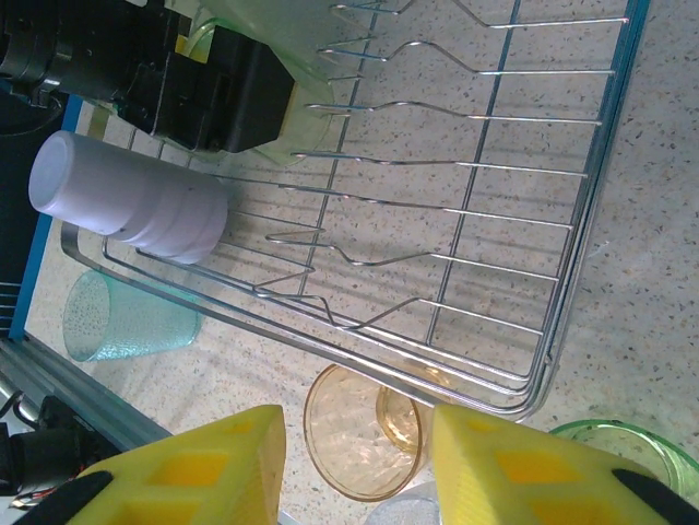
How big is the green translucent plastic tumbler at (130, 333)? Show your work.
True span ~ 9.4 cm
Opposite edges: (66, 307), (169, 349)
Span in pixels = sqrt((169 - 66)**2 + (349 - 307)**2) = 111 px
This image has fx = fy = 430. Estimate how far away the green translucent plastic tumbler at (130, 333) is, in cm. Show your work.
Depth = focal length * true span / span in pixels = 430 * 9.4 / 111 = 36.4 cm
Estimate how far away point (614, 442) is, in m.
0.228
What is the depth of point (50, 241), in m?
0.635
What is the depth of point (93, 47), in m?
0.198
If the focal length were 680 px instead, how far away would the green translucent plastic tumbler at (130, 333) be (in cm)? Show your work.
Depth = focal length * true span / span in pixels = 680 * 9.4 / 111 = 57.6 cm
